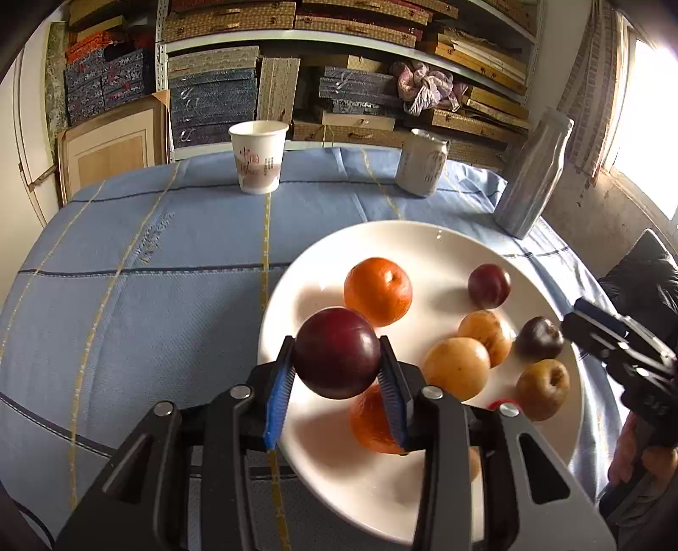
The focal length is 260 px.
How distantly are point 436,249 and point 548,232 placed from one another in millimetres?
311

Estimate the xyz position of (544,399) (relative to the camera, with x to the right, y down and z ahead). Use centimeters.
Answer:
(13.9, 8.0, 11.7)

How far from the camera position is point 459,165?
0.44 meters

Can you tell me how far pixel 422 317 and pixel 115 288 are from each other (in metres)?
0.27

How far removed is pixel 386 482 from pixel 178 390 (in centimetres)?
13.7

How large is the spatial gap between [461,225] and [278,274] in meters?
0.25

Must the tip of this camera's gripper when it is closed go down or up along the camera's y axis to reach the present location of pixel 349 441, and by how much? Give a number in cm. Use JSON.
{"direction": "down", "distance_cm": 5.4}

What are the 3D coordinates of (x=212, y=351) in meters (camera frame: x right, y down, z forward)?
(-0.084, 0.049, 0.159)

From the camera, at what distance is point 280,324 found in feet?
0.48

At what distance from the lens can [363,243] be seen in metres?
0.21

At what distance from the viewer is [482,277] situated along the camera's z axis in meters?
0.19

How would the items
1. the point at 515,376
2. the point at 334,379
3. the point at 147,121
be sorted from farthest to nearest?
the point at 147,121, the point at 515,376, the point at 334,379

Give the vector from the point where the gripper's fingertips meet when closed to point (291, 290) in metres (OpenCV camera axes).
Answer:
(-0.027, -0.028, 0.032)

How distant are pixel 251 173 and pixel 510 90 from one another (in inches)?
60.80

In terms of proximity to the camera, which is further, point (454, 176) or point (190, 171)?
point (454, 176)

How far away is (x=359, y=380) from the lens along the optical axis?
0.09 m

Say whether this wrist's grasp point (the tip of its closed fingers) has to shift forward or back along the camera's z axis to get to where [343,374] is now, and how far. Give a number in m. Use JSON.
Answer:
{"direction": "back", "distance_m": 0.041}

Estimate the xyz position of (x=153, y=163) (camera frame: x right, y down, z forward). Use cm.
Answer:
(-75.0, -47.8, 80.5)

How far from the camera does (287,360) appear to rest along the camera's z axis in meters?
0.10

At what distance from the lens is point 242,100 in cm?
85.7

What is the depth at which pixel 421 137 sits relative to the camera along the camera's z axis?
0.975 ft

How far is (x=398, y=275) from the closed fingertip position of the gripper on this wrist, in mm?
64

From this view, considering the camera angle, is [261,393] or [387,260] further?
[387,260]

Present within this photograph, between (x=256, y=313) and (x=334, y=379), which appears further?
(x=256, y=313)

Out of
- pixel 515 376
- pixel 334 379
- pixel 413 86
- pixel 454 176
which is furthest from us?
pixel 413 86

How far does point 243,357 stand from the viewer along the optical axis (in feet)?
0.53

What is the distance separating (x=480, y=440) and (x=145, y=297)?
0.787 ft
